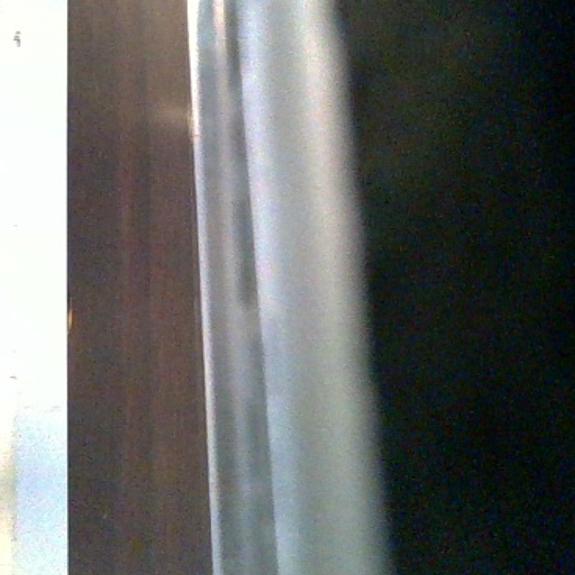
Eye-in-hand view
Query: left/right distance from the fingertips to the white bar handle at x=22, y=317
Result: Left by 3.5 cm.
